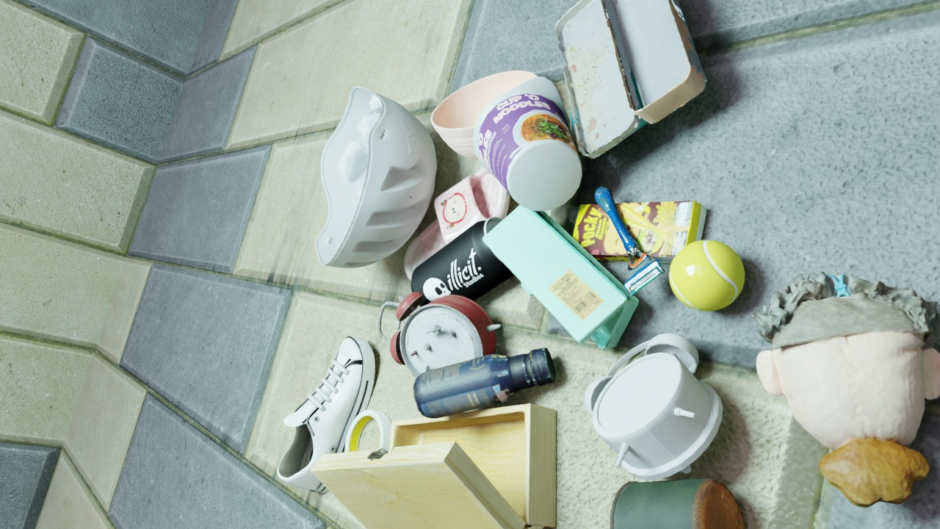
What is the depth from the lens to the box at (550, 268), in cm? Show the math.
Opposite edges: (500, 220), (621, 337)
True size parallel to the image plane ≈ 18.1 cm
Size in pixels = √((621 - 500)² + (337 - 220)²) = 168 px
Focal length ≈ 670 px
Distance from the camera = focal length · true size / size in pixels = 670 · 18.1 / 168 = 72.2 cm
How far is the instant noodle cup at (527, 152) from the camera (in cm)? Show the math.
Opposite edges: (506, 91), (545, 211)
True size parallel to the image plane ≈ 14.5 cm
Size in pixels = √((545 - 506)² + (211 - 91)²) = 126 px
Distance from the camera = focal length · true size / size in pixels = 670 · 14.5 / 126 = 77.1 cm
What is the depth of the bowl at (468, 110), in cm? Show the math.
Opposite edges: (522, 71), (459, 155)
True size parallel to the image plane ≈ 13.9 cm
Size in pixels = √((522 - 459)² + (155 - 71)²) = 105 px
Distance from the camera = focal length · true size / size in pixels = 670 · 13.9 / 105 = 88.7 cm
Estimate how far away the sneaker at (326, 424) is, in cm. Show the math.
Opposite edges: (362, 339), (289, 485)
True size parallel to the image plane ≈ 24.5 cm
Size in pixels = √((362 - 289)² + (485 - 339)²) = 163 px
Distance from the camera = focal length · true size / size in pixels = 670 · 24.5 / 163 = 100.7 cm
